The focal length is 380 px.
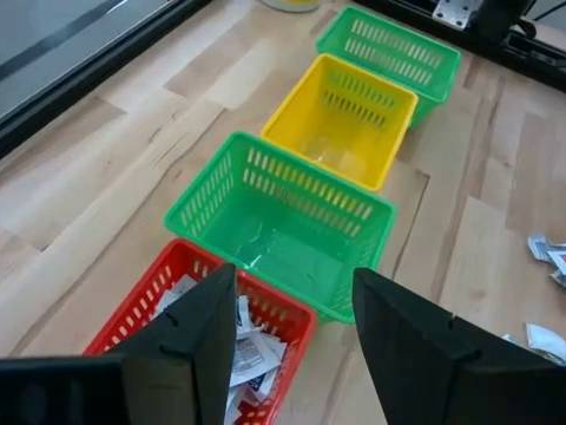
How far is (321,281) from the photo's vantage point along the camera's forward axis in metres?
0.328

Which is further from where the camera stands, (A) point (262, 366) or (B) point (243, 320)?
(B) point (243, 320)

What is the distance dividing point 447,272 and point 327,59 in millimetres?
248

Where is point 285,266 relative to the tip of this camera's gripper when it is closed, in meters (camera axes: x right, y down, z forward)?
(-0.003, 0.026, 0.220)

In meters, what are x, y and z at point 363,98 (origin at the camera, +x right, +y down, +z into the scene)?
(0.088, -0.125, 0.426)

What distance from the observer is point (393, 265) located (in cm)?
35.3

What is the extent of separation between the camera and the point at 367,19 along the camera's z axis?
1.578 feet

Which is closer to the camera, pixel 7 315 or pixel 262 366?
pixel 262 366

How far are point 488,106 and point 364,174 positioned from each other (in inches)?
9.38

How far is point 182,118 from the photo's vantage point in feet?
1.320

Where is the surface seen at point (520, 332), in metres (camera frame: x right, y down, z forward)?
(0.207, 0.105, 0.340)

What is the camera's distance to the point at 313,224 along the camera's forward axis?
1.165 ft

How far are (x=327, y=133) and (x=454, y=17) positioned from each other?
13.05 inches

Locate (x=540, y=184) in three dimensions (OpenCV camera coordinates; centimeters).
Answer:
(29.5, -3.2, 44.9)

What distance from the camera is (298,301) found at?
255 millimetres

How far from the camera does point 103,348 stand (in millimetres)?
224

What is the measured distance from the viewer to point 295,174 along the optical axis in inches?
13.03

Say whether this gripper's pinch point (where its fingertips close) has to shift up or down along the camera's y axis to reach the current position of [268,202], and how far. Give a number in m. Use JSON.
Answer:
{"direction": "up", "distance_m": 0.029}

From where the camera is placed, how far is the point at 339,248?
1.142 feet

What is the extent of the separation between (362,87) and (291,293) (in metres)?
0.261

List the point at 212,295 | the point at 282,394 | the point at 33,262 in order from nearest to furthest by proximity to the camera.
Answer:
the point at 212,295
the point at 282,394
the point at 33,262

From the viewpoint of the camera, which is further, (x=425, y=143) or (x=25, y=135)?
(x=425, y=143)

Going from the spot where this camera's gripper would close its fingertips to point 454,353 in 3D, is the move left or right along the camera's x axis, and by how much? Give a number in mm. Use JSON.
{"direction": "right", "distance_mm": 23}

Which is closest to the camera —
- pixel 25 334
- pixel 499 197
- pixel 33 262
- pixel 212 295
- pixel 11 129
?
pixel 212 295

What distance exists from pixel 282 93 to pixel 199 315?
1.356 ft

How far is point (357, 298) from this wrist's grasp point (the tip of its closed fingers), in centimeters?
1.7

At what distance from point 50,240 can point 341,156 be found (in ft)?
0.943
